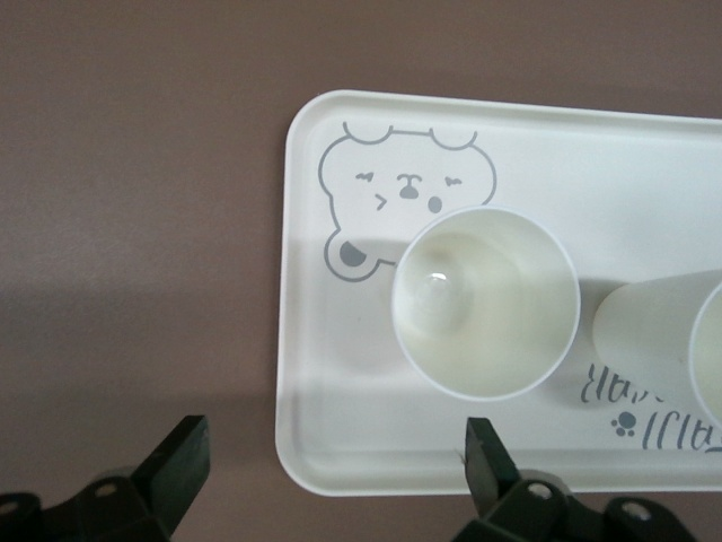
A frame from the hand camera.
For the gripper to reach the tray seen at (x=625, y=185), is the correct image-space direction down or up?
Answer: up
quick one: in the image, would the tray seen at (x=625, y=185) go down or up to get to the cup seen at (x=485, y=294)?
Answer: down
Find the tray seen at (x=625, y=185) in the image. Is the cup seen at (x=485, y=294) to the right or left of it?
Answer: left
